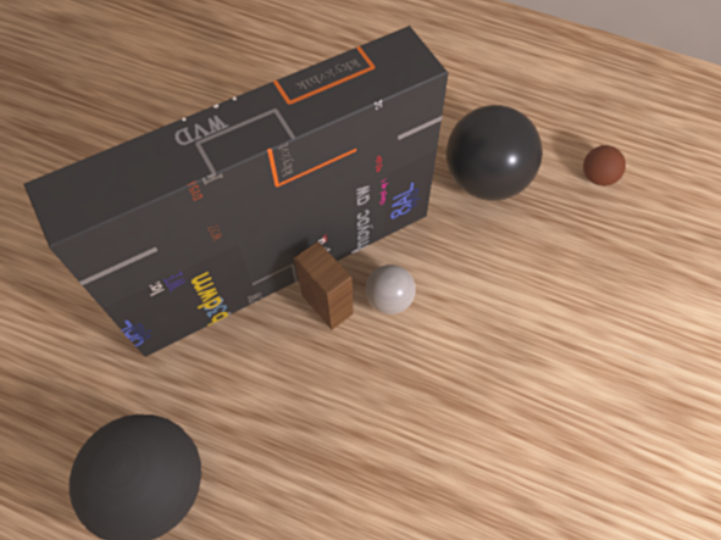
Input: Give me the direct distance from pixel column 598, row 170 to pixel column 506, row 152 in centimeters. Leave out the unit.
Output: 8
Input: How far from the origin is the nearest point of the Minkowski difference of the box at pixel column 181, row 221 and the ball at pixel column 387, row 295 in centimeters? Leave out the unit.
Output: 3
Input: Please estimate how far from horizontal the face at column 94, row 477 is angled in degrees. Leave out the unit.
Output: 22
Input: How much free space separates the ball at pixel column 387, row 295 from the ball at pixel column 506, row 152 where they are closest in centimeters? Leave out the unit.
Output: 7
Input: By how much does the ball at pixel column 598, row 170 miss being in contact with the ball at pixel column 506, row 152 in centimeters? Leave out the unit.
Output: 4
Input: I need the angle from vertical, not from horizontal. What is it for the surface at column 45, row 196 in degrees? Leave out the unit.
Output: 90
